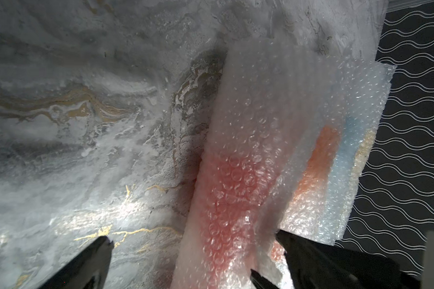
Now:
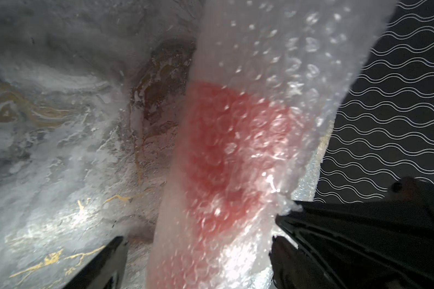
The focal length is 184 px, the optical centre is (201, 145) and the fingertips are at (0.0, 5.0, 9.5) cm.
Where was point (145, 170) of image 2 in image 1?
[180, 165]
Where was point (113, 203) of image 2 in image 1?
[152, 192]
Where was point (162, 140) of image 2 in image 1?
[196, 139]
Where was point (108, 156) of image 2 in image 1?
[151, 150]
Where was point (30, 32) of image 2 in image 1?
[104, 48]
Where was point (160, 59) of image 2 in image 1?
[199, 68]
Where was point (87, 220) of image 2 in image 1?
[131, 203]
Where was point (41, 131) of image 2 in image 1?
[105, 125]
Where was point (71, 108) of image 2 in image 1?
[127, 107]
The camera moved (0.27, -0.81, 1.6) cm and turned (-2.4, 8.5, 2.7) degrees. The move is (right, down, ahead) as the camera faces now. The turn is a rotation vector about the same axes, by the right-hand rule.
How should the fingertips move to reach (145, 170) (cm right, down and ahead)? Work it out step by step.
In image 1: (180, 165)
Lens distortion: small, but non-square pixels can throw off triangulation
Depth by eye ≈ 17.0 cm
Right of the camera ≈ -5.2 cm
Down from the camera ≈ 2.1 cm
Offset = (right, down, depth) − fingertips = (-5.2, 2.1, 17.0) − (0.0, 5.0, 9.5) = (-5.2, -2.9, 7.5) cm
Is that point where the fingertips would close? no
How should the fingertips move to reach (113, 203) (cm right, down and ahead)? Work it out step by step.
In image 1: (152, 192)
Lens distortion: small
With the camera's turn undone = (152, 192) rotated by (2.4, -8.5, -2.7) degrees = (124, 189)
Shift in y = 189 − 203 = -14 px
Pixels from centre = 189 − 145 = 44 px
Depth = (focal length × move down − pixels from centre × move ahead) ÷ shift = (184 × (-0.81) − 44 × 1.6) ÷ (-14) = (-149.04 − 70.4) ÷ (-14) = -219.44 ÷ (-14) = 15.7 cm
Right of the camera ≈ -7.5 cm
Down from the camera ≈ 4.6 cm
Offset = (right, down, depth) − fingertips = (-7.5, 4.6, 15.7) − (0.0, 5.0, 9.5) = (-7.5, -0.4, 6.2) cm
Is that point where the fingertips would close? no
